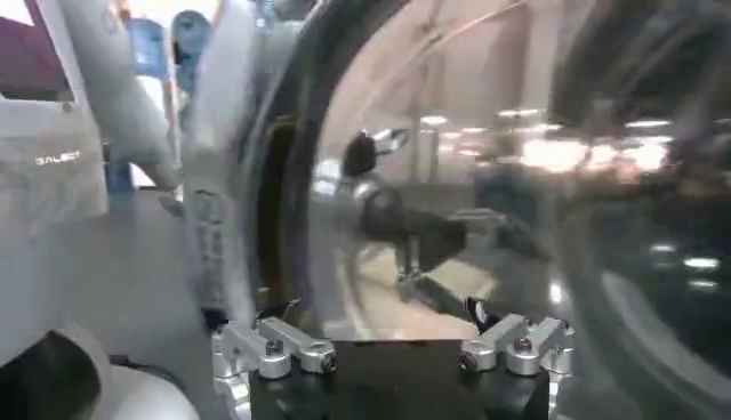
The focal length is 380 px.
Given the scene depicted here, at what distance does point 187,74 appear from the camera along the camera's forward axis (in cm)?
261.5

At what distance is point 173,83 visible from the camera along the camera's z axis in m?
2.598

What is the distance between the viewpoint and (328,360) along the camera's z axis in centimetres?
13.0
